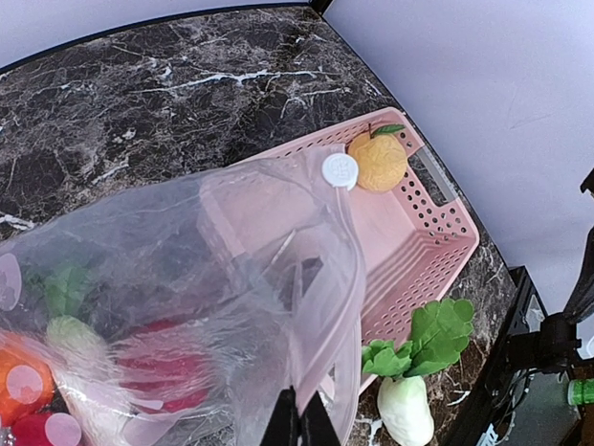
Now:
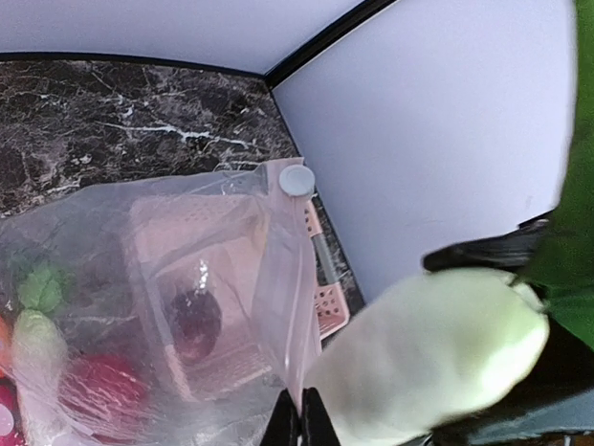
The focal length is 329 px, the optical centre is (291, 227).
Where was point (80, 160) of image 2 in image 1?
[123, 137]
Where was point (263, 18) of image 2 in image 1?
out of view
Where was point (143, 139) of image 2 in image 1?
[191, 94]
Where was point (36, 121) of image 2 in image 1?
[63, 113]
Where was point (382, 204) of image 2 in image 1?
[478, 109]
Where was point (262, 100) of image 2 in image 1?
[315, 25]
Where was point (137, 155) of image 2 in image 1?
[189, 113]
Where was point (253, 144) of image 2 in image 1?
[320, 71]
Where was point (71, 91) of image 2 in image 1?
[94, 71]
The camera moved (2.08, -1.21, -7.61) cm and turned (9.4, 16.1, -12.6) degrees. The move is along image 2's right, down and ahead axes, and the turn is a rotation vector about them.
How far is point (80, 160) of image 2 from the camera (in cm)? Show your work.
Same point in image 1: (123, 137)
Lens distortion: too large to triangulate
Depth by eye: about 34.1 cm
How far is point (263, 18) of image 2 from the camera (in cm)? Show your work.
Same point in image 1: out of view, so can't triangulate
Depth by eye: about 53.9 cm
